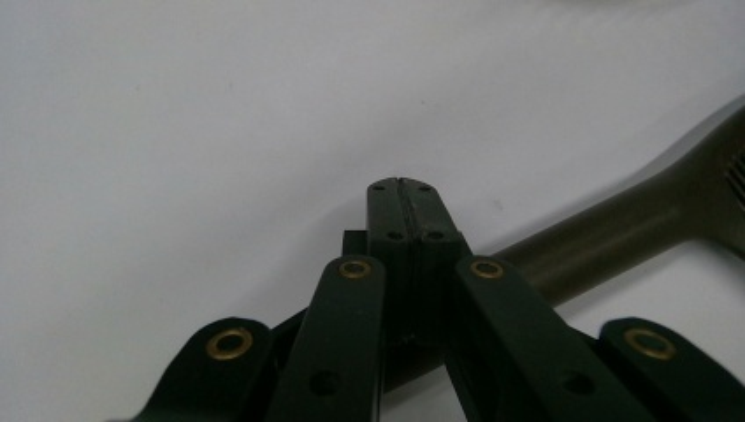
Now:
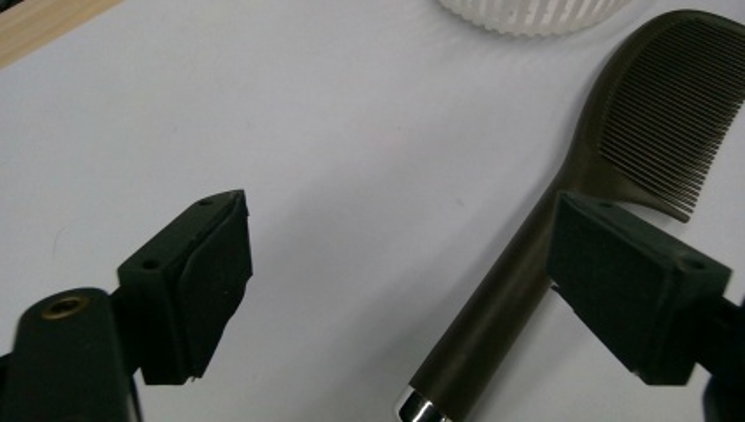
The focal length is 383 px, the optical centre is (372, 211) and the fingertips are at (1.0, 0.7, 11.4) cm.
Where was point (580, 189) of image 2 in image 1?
[679, 209]
